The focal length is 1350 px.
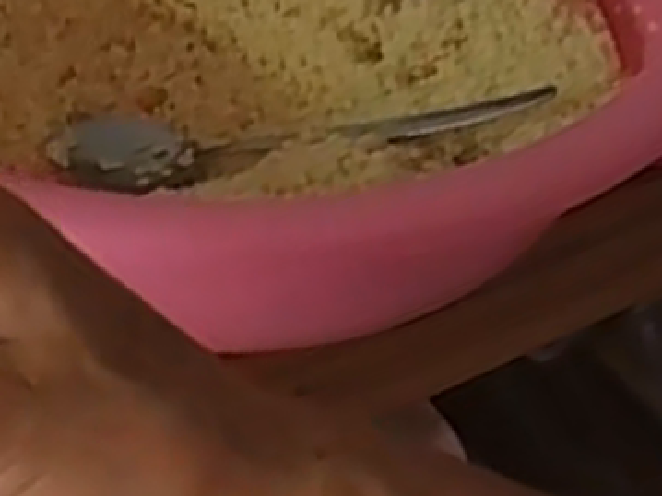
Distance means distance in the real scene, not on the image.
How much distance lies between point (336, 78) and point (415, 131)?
46 millimetres

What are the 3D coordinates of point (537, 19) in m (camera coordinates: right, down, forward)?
(0.074, -0.082, 0.496)

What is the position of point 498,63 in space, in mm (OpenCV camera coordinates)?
(59, -66, 491)

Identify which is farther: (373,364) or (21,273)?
(373,364)

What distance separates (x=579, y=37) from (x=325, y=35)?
91mm

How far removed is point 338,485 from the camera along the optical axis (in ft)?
0.77

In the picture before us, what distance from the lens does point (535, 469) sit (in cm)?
91.7

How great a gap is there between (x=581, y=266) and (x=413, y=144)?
0.11 metres

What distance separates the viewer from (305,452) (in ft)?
0.77

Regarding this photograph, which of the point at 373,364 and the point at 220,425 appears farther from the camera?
the point at 373,364

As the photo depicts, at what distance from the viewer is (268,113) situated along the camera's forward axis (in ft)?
1.66

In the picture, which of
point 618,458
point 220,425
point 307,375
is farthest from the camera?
point 618,458

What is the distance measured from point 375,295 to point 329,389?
6.0cm

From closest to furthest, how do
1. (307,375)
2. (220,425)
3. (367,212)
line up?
(220,425) → (367,212) → (307,375)

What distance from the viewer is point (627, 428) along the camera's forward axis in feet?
3.06

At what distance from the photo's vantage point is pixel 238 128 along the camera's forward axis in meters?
0.51

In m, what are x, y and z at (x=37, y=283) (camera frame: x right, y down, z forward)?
(-0.051, 0.006, 0.231)

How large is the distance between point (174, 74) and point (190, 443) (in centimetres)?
32.4

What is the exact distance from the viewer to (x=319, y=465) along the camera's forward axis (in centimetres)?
23.5

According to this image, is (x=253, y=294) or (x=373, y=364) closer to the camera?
(x=253, y=294)

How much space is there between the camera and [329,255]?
0.41m

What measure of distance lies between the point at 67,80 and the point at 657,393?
1.786ft

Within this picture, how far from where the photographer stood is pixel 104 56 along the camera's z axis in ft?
1.75
